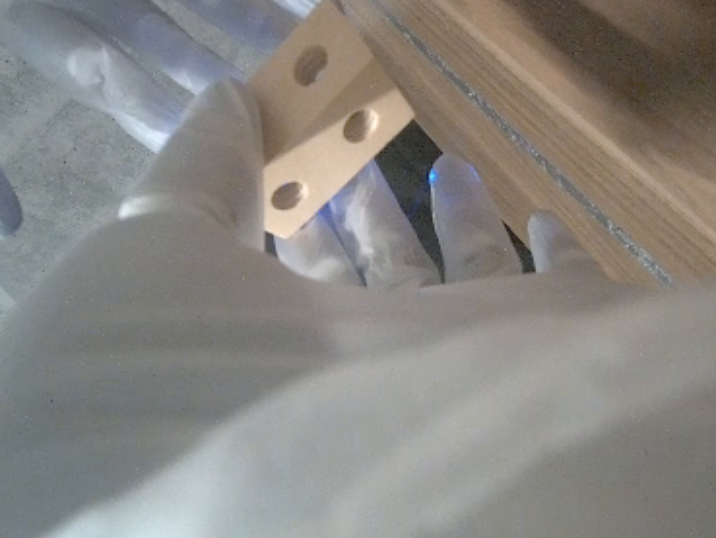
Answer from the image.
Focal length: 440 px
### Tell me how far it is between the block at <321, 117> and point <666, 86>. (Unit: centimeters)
12.8 centimeters

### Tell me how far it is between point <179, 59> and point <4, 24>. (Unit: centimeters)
5.3 centimeters

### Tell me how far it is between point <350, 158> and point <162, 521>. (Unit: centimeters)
9.1 centimeters

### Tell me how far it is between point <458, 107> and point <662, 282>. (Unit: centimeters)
23.1 centimeters

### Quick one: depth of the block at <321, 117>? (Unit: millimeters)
110 millimeters

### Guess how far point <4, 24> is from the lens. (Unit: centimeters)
15.9 centimeters

